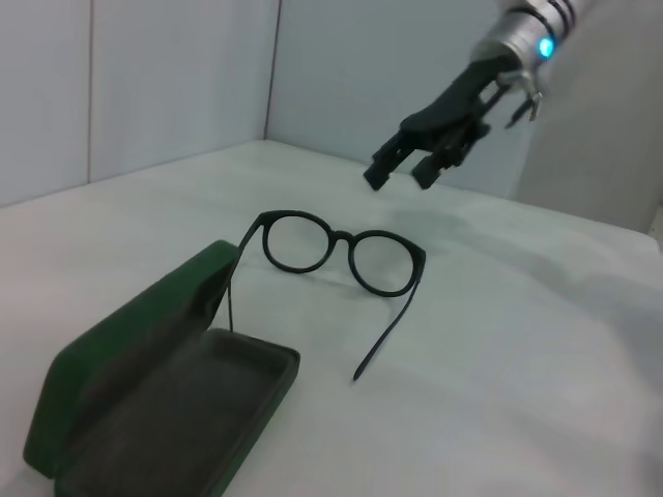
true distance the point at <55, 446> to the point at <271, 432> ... 12 centimetres.
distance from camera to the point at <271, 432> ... 35 centimetres.
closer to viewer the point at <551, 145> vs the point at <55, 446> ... The point at <55, 446>.
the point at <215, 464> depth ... 30 centimetres.
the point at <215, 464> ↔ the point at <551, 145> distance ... 159 centimetres.
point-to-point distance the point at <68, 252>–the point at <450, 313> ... 31 centimetres.
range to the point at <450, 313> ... 52 centimetres.
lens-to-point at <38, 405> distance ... 25 centimetres.
